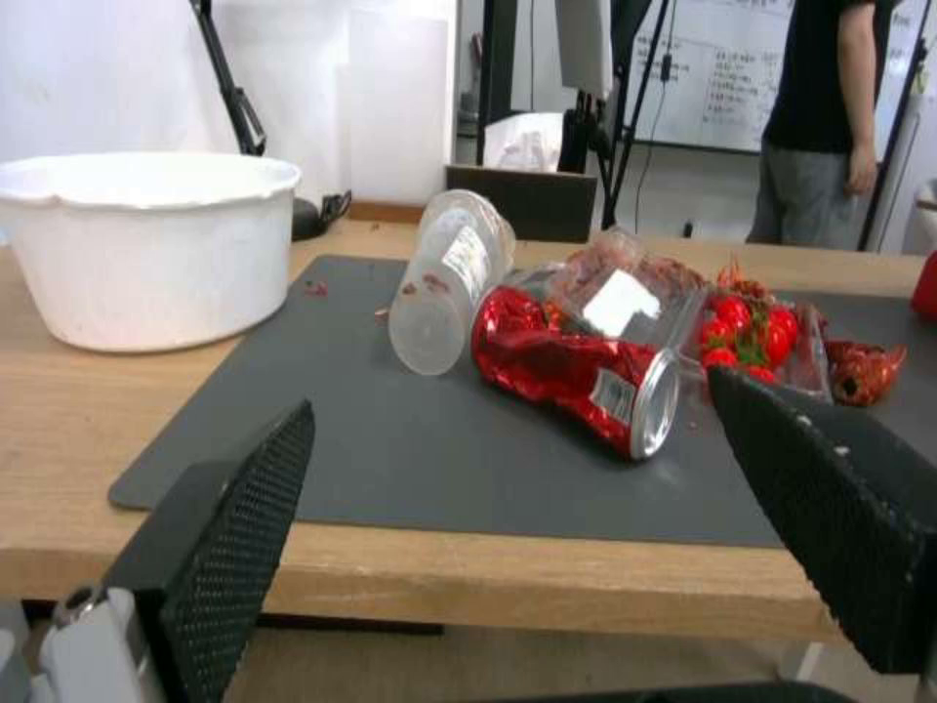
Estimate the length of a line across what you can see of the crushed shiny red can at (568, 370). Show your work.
Physical size ≈ 14.0 cm
Opposite edges: (472, 332), (675, 414)
Apparent size = √((675 - 472)² + (414 - 332)²) = 219 px
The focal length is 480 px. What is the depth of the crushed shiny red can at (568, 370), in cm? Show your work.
Distance from the camera = focal length · physical size / apparent size = 480 · 14.0 / 219 = 30.7 cm
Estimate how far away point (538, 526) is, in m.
0.241
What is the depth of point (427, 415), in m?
0.318
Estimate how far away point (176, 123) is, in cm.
77.5
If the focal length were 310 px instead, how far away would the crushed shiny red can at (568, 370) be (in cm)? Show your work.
Distance from the camera = focal length · physical size / apparent size = 310 · 14.0 / 219 = 19.8 cm
